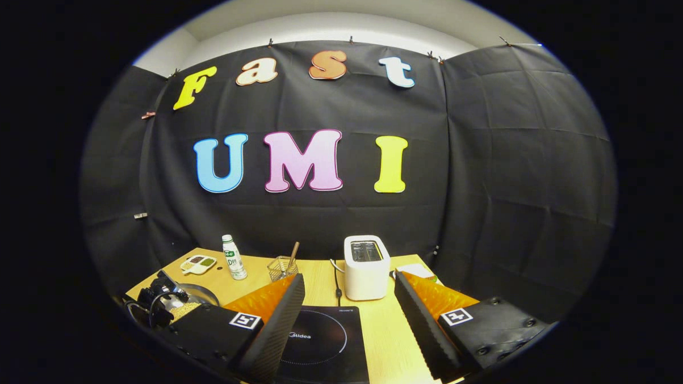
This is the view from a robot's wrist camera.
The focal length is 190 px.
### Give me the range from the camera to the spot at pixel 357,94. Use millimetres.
It's roughly 839 mm from the lens.

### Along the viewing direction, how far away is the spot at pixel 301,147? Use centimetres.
It's roughly 84.4 cm from the lens.

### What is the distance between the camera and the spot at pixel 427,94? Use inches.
Close to 34.6 in.

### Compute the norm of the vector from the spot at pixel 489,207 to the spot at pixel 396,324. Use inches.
About 29.1 in.

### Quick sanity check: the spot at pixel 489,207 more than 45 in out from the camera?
No.

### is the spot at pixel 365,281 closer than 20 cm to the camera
No.

